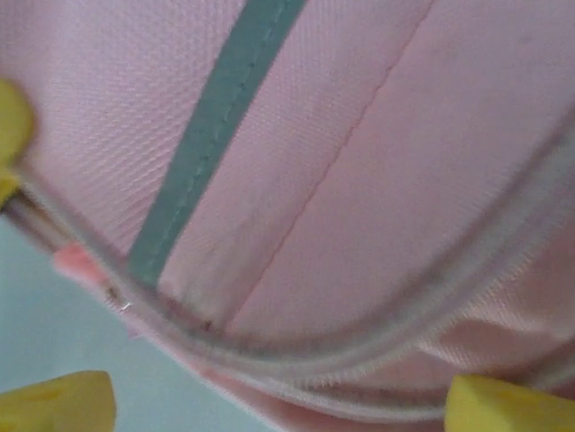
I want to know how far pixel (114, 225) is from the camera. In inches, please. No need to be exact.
4
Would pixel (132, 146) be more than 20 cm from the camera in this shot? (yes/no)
no
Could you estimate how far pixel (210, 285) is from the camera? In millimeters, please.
95
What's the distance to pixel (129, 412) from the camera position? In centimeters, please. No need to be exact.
29
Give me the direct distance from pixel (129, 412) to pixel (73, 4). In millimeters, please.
260
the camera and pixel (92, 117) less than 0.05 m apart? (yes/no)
no
